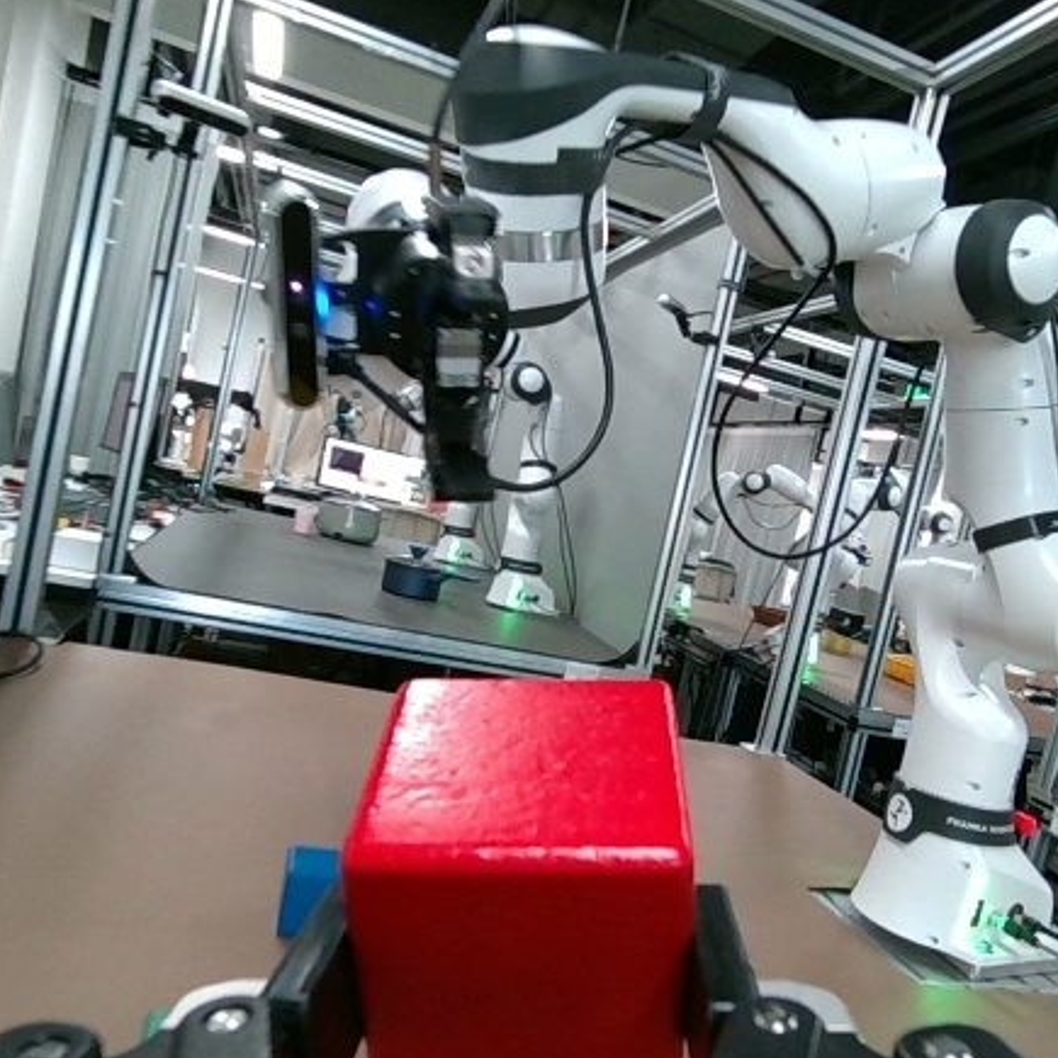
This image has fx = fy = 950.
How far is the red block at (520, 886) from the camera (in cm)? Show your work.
Real size ~ 4.8 cm
Opposite edges: (344, 886), (691, 886)
Size in pixels = 691 - 344 = 347 px
Distance from the camera = focal length * real size / size in pixels = 950 * 4.8 / 347 = 13.1 cm
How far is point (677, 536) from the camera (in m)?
2.13
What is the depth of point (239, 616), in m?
1.85
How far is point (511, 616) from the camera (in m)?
2.58
